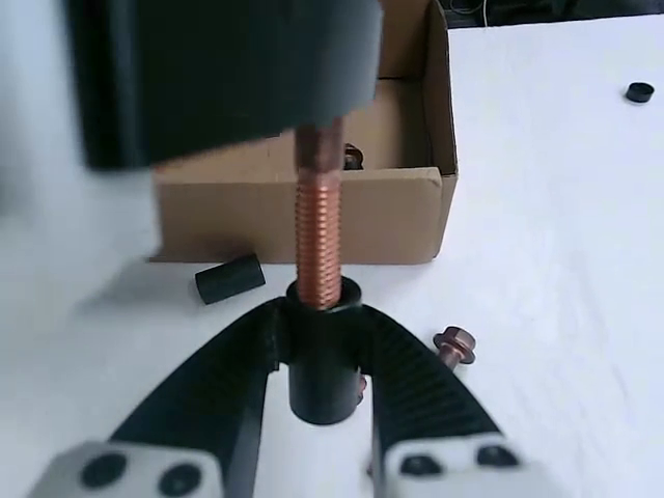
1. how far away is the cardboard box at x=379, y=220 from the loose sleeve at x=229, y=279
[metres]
0.083 metres
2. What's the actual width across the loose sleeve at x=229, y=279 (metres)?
0.017 metres
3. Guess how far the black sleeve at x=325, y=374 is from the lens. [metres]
0.124 metres
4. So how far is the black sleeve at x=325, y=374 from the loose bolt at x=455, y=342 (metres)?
0.099 metres
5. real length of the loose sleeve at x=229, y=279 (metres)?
0.034 metres
